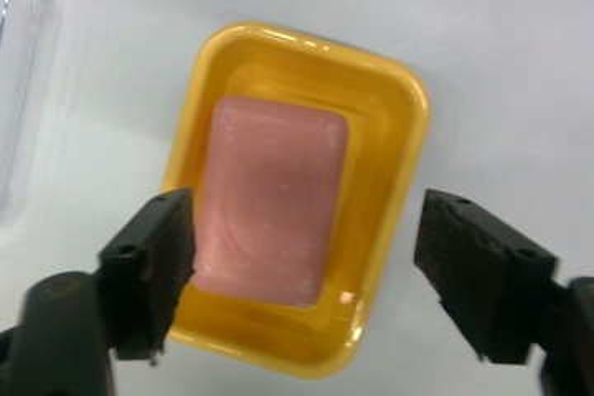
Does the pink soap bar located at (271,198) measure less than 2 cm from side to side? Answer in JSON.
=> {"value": false}
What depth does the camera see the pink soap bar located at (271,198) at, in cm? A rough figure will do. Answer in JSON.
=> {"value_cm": 13}
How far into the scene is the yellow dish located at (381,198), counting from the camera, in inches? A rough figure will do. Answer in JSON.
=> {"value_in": 6}
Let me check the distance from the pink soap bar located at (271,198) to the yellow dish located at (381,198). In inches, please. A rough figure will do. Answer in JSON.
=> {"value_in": 2}
